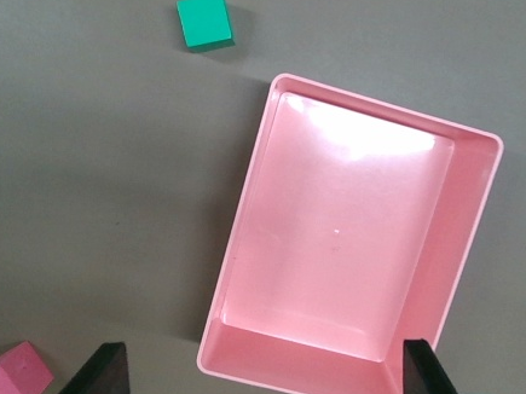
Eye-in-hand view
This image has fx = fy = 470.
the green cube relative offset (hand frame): 8.3 cm left, 19.1 cm up, 35.1 cm forward
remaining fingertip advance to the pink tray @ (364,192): 40.7 cm
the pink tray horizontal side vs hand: Right
